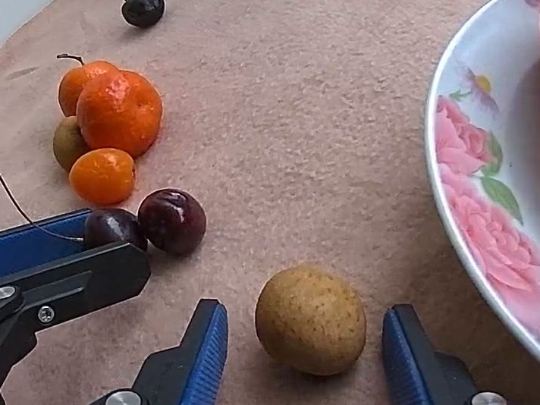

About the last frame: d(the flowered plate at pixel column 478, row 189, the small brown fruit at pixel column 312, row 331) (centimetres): 5.6
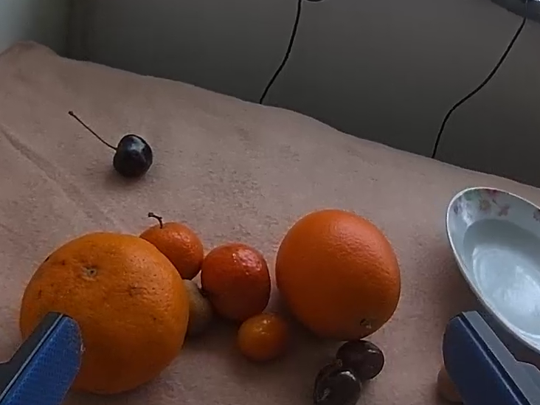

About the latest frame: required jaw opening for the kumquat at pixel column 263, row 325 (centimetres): 2.7
